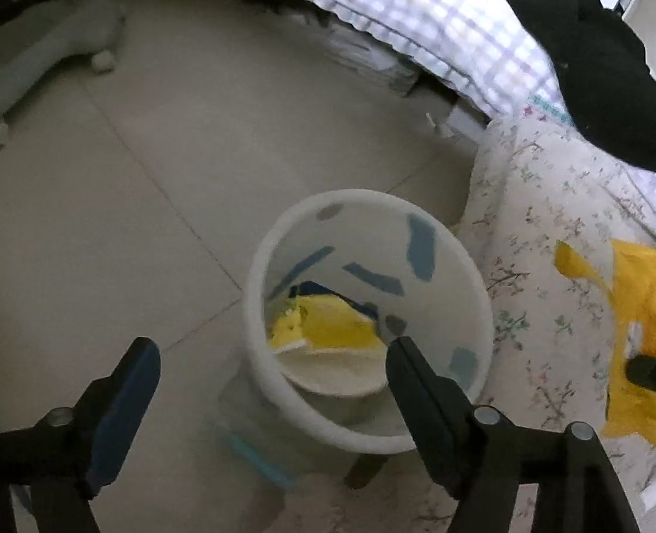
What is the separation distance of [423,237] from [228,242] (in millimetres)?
361

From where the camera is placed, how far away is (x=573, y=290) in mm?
288

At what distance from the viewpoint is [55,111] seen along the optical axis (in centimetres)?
57.3

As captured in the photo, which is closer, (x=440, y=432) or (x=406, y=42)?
(x=440, y=432)

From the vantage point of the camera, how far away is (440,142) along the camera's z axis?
0.86 meters

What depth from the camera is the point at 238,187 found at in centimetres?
61.9

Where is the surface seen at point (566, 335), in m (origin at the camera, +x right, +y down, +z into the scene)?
(0.210, 0.061, 0.262)

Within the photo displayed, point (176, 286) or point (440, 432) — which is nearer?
point (440, 432)

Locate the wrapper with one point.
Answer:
[652,321]

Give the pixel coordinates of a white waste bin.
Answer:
[366, 321]

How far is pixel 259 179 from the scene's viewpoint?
64.0cm

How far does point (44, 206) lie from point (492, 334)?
0.68m

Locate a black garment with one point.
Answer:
(593, 62)

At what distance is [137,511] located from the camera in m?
0.35

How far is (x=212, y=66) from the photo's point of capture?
76.1 centimetres

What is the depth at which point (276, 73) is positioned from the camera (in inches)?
31.69

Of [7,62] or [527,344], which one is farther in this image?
[7,62]

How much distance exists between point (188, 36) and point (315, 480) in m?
1.04

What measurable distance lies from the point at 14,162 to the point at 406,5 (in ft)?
2.67

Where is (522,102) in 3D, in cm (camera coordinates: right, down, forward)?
(32.3, -25.2, 48.1)
